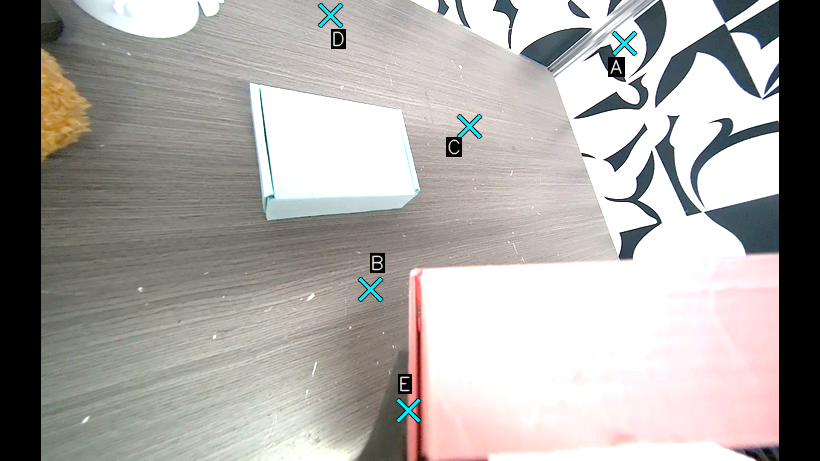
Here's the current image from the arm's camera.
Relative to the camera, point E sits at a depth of 0.064 m.
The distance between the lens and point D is 0.352 m.
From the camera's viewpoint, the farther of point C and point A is point A.
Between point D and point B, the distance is 0.346 m.
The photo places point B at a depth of 0.274 m.
